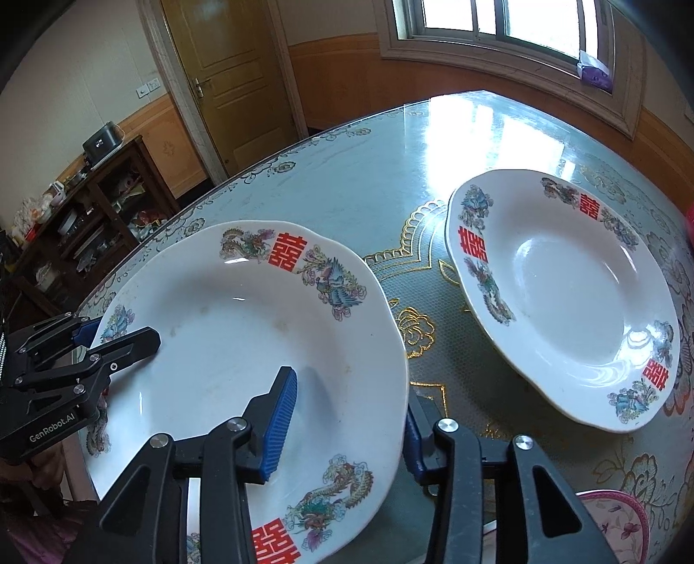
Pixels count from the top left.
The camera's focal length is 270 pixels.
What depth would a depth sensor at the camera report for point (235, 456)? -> 6.3 centimeters
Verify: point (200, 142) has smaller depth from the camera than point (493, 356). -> Nope
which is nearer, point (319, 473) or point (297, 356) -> Point (319, 473)
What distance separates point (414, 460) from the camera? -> 6.8 centimeters
